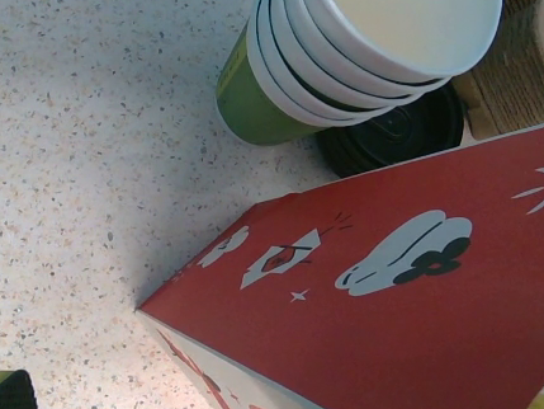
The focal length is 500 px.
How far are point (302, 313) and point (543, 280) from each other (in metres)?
0.068

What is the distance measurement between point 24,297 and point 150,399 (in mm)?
100

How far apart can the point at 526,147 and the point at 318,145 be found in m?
0.222

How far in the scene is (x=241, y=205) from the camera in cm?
34.1

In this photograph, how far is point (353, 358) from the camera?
0.357 feet

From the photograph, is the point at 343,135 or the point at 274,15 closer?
the point at 274,15

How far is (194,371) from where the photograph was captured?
0.767 feet

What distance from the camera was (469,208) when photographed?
0.135 metres

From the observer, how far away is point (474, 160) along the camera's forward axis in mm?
158

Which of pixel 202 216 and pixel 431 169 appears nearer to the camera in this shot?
pixel 431 169

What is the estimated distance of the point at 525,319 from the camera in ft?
0.287

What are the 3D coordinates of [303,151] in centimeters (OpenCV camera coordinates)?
(2.2, -3.8, 36.5)

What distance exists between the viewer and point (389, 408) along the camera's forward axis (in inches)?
3.48

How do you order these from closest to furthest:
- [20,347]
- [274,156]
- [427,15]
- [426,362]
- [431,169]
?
1. [426,362]
2. [431,169]
3. [427,15]
4. [20,347]
5. [274,156]

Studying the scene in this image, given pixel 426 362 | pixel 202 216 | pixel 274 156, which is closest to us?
pixel 426 362

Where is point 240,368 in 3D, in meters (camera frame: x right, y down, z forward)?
(-0.009, 0.047, 0.141)

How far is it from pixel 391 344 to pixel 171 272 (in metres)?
0.230

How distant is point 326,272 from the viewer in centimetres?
16.0

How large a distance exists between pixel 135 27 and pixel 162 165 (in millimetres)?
96

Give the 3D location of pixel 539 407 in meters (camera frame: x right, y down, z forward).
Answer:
(0.040, 0.030, 0.076)

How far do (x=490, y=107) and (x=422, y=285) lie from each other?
0.301 meters

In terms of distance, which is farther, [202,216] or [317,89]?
[202,216]

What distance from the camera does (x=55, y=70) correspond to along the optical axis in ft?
0.995
